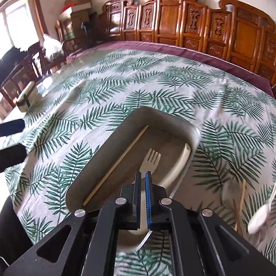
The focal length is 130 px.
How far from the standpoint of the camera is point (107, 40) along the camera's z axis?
4.414 feet

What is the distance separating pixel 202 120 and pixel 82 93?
36.6 centimetres

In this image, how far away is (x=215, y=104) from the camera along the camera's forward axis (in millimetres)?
293

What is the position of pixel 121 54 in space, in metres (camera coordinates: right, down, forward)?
(-0.090, -0.434, 0.577)

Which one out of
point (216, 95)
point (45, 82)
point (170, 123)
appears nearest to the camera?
point (170, 123)

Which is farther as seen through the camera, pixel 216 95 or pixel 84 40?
pixel 84 40

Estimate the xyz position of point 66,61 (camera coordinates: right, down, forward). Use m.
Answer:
(-0.919, -0.980, 1.266)

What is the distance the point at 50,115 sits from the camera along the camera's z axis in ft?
1.105

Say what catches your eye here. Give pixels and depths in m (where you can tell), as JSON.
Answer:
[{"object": "fork", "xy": [151, 159], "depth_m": 0.215}, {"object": "grey utensil tray", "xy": [109, 153], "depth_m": 0.209}, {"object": "white spoon", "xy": [262, 214]}, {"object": "pale curved utensil", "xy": [178, 167], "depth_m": 0.205}, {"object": "chopstick", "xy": [115, 165], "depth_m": 0.223}]

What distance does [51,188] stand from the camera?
0.211m

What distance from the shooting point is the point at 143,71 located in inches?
16.56

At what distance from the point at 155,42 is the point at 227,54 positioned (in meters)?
0.713

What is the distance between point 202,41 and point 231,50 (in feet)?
0.855

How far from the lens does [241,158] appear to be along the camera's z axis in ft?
0.658

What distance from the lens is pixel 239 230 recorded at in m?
0.123

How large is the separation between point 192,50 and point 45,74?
1.514m

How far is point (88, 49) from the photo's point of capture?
3.916 feet
